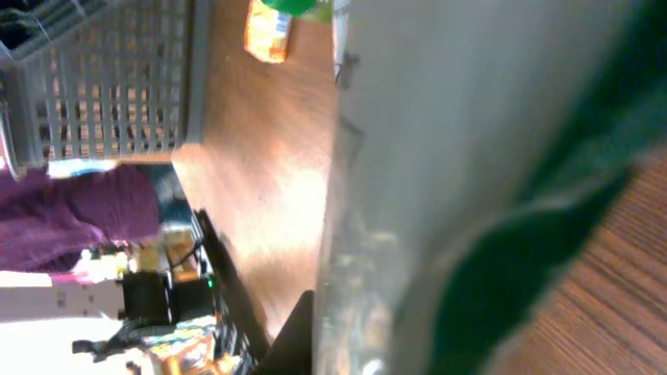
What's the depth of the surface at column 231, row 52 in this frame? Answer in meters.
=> ~0.502 m
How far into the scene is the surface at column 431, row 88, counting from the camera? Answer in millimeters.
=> ~203 mm
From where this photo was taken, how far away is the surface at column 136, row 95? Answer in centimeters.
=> ~56.1 cm
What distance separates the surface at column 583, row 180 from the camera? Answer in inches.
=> ~5.7 in
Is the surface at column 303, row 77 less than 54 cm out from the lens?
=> yep
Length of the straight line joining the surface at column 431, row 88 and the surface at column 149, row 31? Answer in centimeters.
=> ~50.9 cm
